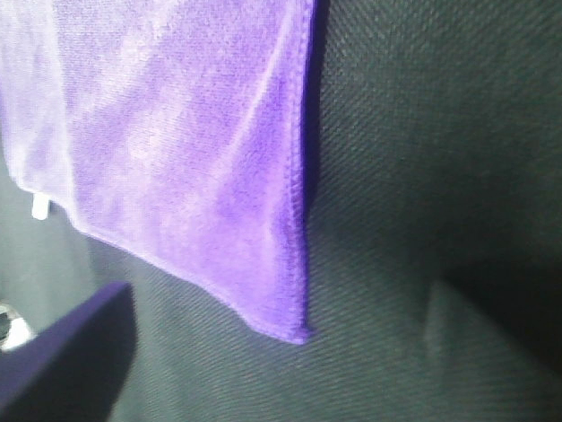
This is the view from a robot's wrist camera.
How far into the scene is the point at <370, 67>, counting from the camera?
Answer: about 119 mm
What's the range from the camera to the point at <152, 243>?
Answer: about 231 mm
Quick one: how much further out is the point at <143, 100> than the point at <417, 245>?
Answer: about 76 mm
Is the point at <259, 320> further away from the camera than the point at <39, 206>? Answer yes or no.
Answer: no
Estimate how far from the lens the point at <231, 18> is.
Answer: about 151 mm
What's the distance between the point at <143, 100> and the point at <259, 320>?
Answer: about 111 mm
